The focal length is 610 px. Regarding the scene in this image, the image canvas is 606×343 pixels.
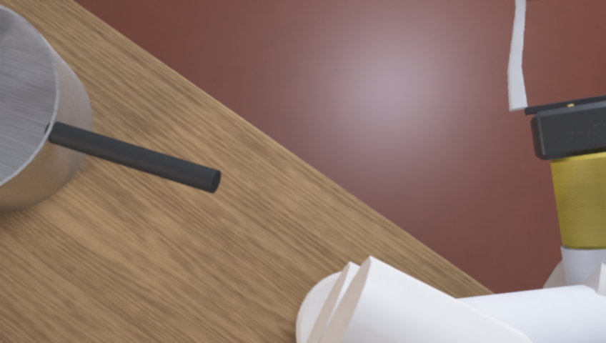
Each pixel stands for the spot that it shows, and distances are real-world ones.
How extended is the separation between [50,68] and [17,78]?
0.038 m

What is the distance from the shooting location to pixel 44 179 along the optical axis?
2.018ft

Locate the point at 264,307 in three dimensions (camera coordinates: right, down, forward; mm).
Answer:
(-42, 148, 657)

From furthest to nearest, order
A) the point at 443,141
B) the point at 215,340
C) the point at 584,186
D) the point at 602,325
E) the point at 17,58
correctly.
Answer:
the point at 443,141 → the point at 17,58 → the point at 215,340 → the point at 584,186 → the point at 602,325

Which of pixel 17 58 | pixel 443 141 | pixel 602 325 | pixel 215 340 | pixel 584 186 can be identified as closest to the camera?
pixel 602 325

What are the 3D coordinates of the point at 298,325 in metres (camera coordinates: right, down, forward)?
(-0.005, 0.158, 0.623)

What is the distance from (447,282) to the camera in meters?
0.670

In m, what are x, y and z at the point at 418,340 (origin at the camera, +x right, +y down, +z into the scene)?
(0.062, 0.091, 0.327)

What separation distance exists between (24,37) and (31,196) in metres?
0.175

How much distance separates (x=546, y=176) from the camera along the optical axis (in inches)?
52.75

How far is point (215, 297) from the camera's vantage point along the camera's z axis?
0.657 meters

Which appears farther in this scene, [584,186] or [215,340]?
[215,340]

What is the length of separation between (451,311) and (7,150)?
1.757ft

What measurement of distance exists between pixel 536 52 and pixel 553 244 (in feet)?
1.436

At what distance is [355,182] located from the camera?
1.320 meters

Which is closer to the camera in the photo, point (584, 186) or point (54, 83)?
point (584, 186)

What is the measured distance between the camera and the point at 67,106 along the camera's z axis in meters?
0.598

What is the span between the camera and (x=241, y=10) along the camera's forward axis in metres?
1.381

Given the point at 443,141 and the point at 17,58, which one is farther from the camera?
the point at 443,141

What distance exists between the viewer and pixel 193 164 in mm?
543

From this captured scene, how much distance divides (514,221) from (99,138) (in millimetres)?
1009

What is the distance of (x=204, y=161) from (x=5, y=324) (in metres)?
0.271

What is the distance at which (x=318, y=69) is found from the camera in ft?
4.472
